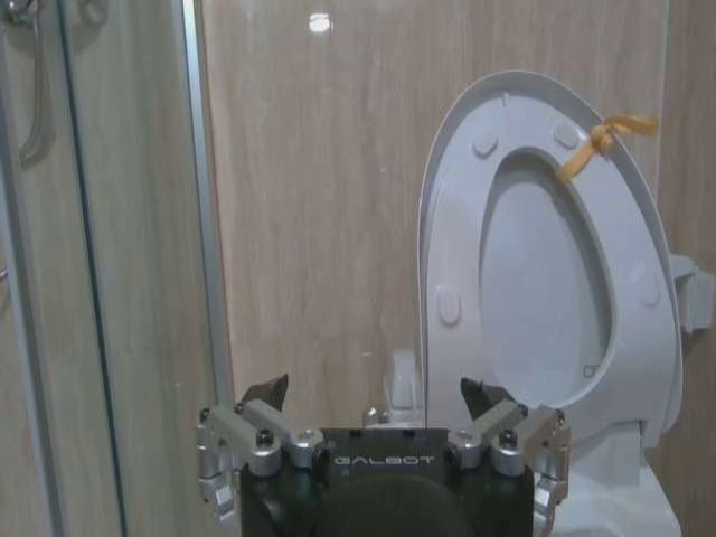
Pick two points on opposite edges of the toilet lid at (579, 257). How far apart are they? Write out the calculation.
Real span ≈ 37.1 cm
Opposite edges: (418, 264), (667, 254)
Apparent span = √((667 - 418)² + (264 - 254)²) = 249 px
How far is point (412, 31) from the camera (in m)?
0.808
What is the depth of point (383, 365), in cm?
89.8
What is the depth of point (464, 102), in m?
0.578
